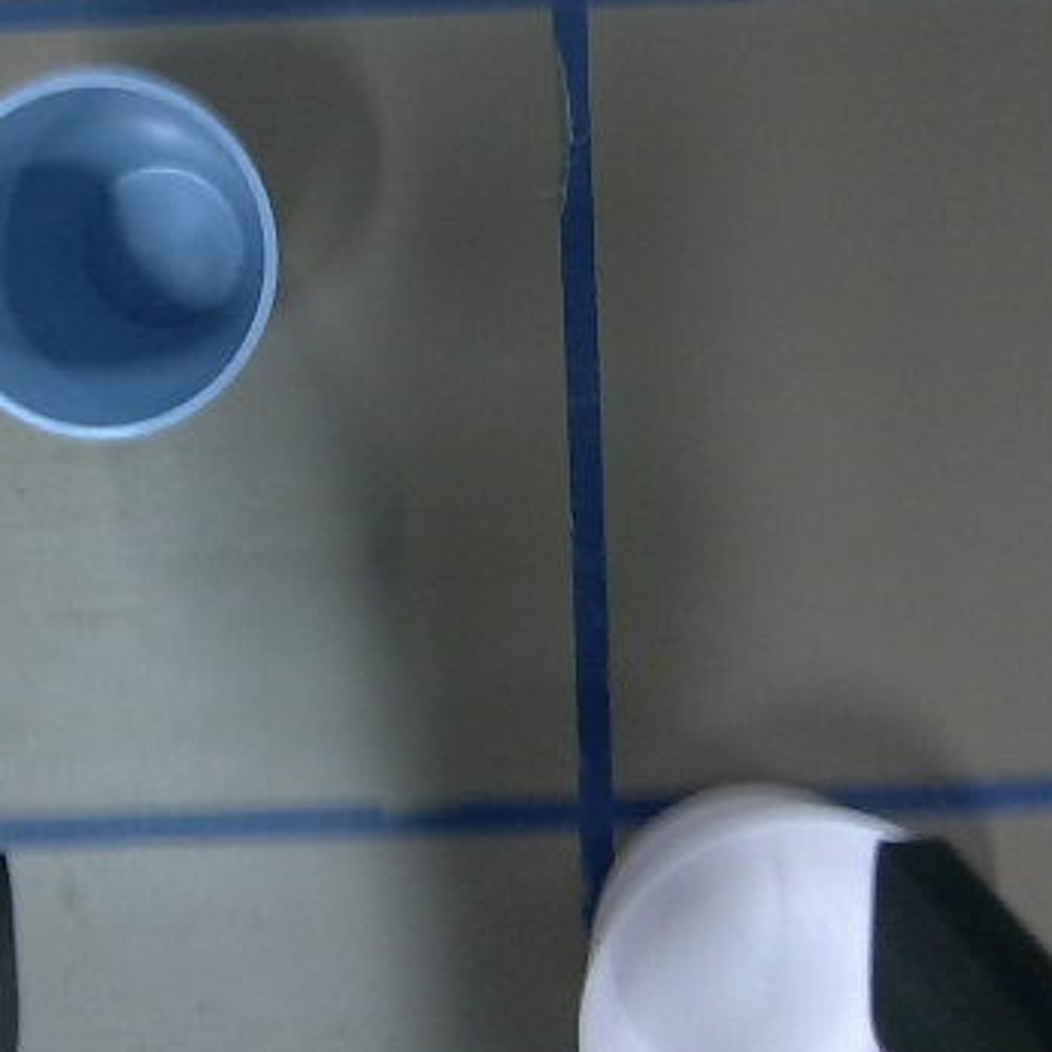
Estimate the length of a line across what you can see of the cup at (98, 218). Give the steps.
Real size ≈ 8.6 cm
Opposite edges: (98, 68), (98, 438)
Size in the image = 438 - 68 = 370 px
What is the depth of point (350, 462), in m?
0.399
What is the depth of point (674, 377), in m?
0.395
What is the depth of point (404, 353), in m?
0.395
